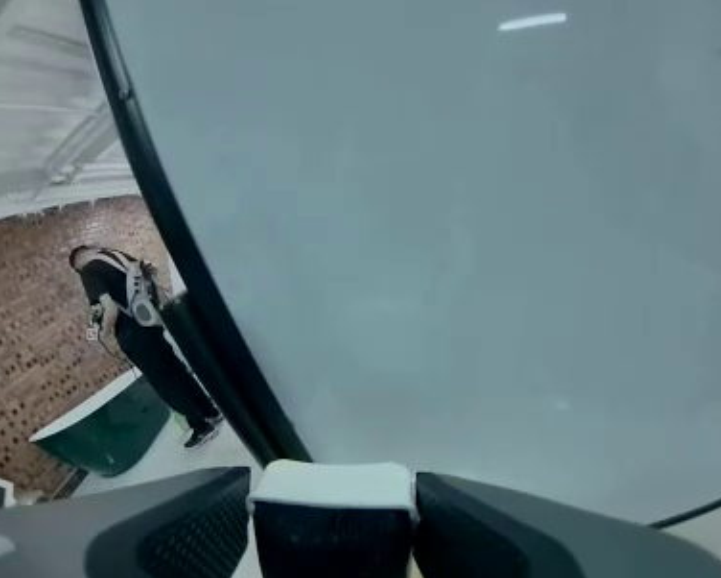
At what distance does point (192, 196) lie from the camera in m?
0.121

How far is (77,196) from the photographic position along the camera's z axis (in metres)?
2.407

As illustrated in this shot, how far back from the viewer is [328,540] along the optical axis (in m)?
0.063

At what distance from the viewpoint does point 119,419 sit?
5.729 feet

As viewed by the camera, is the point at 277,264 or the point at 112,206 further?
the point at 112,206

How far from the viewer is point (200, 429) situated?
1.820m

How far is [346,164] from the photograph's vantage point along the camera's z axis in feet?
0.346

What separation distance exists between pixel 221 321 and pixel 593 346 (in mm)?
183

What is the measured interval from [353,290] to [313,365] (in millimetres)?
50

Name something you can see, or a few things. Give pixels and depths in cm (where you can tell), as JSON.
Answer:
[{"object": "eraser", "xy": [332, 573]}, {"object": "whiteboard", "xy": [520, 192], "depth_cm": 9.6}]

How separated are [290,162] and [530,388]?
0.147 m

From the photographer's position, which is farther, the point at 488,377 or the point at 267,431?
the point at 267,431

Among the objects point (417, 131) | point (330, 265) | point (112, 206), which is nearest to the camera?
point (417, 131)

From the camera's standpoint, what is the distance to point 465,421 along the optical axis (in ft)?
0.470

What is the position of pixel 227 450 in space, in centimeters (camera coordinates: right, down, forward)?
(-88.3, 106.5, 161.6)

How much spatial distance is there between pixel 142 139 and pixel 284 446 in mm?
200

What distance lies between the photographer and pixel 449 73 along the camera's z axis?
86 millimetres

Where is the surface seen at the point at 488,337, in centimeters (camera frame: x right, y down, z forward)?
(5.6, 2.0, 12.1)
